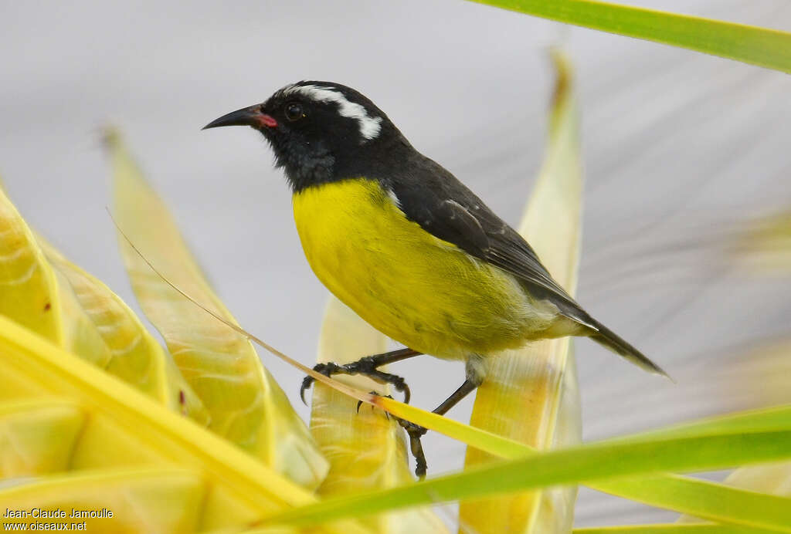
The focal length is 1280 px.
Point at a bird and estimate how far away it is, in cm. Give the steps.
Location: (409, 241)
Opposite edges: (263, 103), (665, 374)
Span in pixels = sqrt((665 - 263)**2 + (374 - 103)**2) = 485 px
Actual span ~ 9.9 cm
Distance = focal length * actual span / span in pixels = 1280 * 9.9 / 485 = 26.1 cm
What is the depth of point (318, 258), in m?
0.25
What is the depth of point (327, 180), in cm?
26.4
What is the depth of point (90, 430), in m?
0.15
